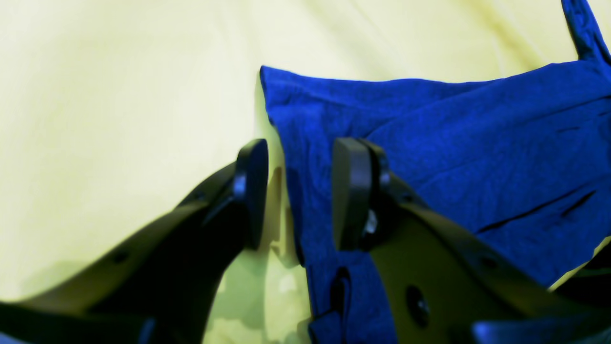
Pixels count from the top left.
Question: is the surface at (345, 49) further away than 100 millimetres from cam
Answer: yes

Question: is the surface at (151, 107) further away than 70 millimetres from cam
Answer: yes

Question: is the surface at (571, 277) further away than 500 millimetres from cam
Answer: no

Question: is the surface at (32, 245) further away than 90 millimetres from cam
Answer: yes

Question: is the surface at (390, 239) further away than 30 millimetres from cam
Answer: yes

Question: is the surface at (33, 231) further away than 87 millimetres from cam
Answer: yes

